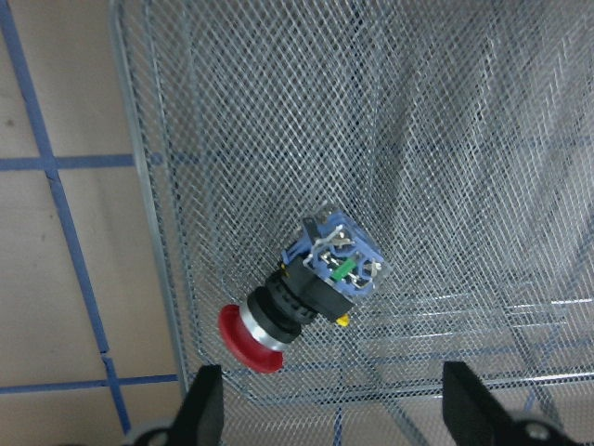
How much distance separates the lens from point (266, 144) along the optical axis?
12.76 inches

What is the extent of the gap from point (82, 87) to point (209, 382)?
0.26 metres

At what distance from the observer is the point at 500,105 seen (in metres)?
0.31

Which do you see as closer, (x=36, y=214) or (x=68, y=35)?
(x=68, y=35)

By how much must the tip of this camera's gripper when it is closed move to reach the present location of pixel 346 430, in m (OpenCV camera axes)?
(0.046, 0.192, 0.359)

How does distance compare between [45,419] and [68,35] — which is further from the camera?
[45,419]

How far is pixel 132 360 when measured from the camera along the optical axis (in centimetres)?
43.5

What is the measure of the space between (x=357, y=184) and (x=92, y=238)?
22.7 centimetres

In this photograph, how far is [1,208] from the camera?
34.5 cm

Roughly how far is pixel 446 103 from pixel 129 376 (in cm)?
39.7

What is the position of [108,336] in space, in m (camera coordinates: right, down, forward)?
(-0.185, 0.110, 0.418)

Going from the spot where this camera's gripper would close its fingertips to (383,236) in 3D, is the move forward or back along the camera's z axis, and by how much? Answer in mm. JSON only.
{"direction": "forward", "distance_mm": 194}

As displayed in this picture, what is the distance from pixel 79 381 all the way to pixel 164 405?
0.301 ft

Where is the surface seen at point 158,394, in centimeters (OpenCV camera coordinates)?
(-15.1, 18.4, 46.3)

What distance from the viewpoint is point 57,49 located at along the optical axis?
294mm

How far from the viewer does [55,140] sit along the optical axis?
1.061ft

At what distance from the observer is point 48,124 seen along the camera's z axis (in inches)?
12.48

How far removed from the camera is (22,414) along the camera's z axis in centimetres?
45.9

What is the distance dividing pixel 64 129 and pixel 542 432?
0.34 metres

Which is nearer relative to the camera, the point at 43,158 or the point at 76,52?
the point at 76,52

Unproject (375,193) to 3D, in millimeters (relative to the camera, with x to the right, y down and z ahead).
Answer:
(60, -23, 338)

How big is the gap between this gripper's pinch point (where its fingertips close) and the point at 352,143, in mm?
198

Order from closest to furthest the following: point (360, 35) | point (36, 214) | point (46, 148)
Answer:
point (360, 35) < point (46, 148) < point (36, 214)

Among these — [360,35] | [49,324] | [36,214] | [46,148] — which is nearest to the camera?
[360,35]

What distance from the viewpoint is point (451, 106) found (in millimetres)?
311

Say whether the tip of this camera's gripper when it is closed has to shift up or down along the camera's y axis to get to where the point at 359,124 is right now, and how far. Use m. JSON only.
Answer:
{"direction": "up", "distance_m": 0.129}

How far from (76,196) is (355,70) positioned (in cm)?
23.8
